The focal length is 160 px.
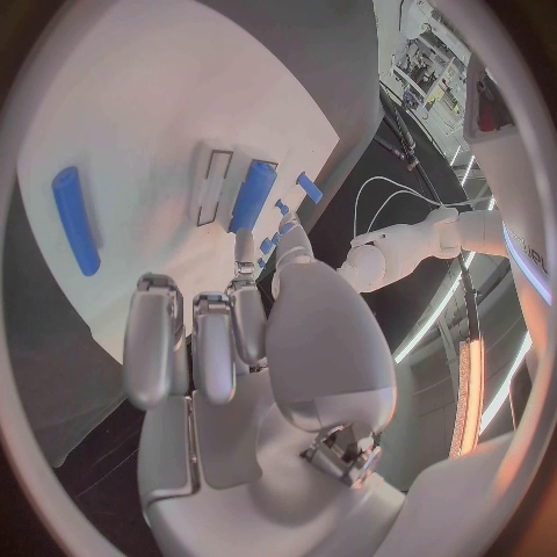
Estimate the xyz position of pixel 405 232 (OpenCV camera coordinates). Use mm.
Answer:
(314, -85, 288)

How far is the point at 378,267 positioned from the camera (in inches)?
11.45

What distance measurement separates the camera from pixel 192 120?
67 mm

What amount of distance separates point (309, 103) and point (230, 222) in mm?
135

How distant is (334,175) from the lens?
41.1 centimetres

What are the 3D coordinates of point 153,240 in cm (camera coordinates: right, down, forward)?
(-9.5, -2.3, 10.2)

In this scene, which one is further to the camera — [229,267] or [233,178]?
[229,267]

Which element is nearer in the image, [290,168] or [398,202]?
[290,168]

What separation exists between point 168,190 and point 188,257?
75 millimetres

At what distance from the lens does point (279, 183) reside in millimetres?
195

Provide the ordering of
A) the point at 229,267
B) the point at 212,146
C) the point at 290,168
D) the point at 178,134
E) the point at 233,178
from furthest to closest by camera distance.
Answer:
the point at 229,267
the point at 290,168
the point at 233,178
the point at 212,146
the point at 178,134

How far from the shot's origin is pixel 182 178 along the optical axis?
9.1 centimetres

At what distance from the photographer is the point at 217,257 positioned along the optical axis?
20.5 cm

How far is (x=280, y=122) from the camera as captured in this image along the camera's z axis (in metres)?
0.121

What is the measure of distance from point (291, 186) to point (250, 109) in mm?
148

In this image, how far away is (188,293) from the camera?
19.7cm

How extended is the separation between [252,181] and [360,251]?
0.911 feet
